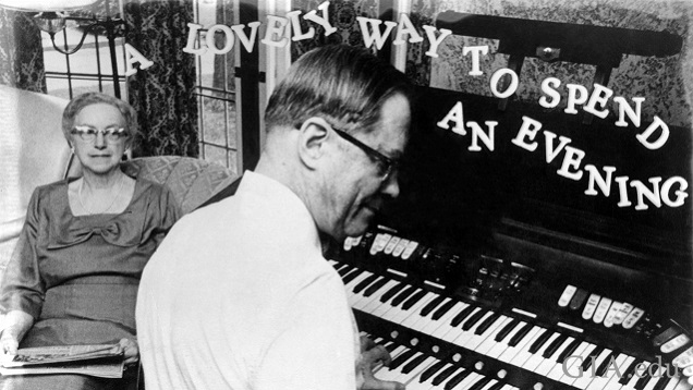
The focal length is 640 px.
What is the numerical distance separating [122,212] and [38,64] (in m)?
0.43

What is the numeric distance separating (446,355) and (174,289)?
689 mm

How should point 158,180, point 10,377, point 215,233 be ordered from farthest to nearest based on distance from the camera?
point 158,180 → point 10,377 → point 215,233

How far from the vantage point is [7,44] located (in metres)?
1.59

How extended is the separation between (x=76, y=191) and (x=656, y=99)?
1435mm

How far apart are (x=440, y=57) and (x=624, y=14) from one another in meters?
0.54

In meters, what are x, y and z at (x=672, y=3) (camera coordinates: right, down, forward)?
(0.69, -0.40, 1.34)

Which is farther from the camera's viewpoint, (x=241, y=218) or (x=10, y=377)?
(x=10, y=377)

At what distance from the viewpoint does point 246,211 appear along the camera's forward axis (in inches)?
41.2

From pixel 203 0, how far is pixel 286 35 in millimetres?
214

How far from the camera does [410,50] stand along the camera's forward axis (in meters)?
1.79

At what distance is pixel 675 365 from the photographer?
129 cm

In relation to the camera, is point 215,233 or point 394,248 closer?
point 215,233

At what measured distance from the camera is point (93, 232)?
1.62 m

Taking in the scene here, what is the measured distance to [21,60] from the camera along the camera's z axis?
163cm

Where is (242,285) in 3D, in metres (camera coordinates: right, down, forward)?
(-0.15, 0.13, 0.94)

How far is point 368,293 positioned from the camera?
159 centimetres

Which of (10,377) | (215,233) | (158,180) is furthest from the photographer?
(158,180)

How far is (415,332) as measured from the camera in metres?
1.48

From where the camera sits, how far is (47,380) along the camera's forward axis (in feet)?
4.92

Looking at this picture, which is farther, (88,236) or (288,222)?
(88,236)

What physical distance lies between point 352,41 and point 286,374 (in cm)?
84

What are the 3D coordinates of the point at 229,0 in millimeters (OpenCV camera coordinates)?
(-275, -456, 1494)
